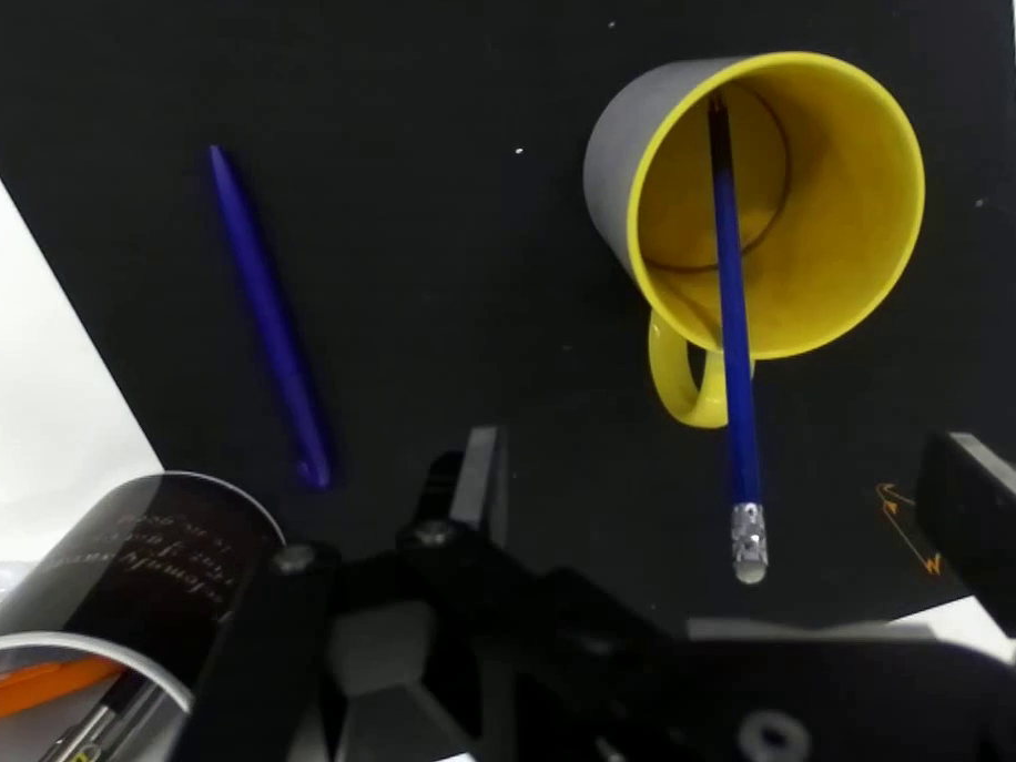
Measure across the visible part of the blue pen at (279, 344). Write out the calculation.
Actual span ≈ 13.9 cm
Edges: (220, 148), (323, 490)
Span in pixels = √((323 - 220)² + (490 - 148)²) = 357 px
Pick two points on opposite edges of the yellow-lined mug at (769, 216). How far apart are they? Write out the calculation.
Actual span ≈ 8.2 cm
Edges: (627, 270), (920, 160)
Span in pixels = √((920 - 627)² + (270 - 160)²) = 313 px
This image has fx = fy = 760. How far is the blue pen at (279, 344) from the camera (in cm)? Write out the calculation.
Distance = focal length × actual span / span in pixels = 760 × 13.9 / 357 = 29.6 cm
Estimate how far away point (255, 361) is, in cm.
30.1
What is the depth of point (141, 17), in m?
0.255
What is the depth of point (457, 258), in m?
0.295
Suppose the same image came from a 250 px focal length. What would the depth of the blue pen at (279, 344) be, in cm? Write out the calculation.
Distance = focal length × actual span / span in pixels = 250 × 13.9 / 357 = 9.7 cm
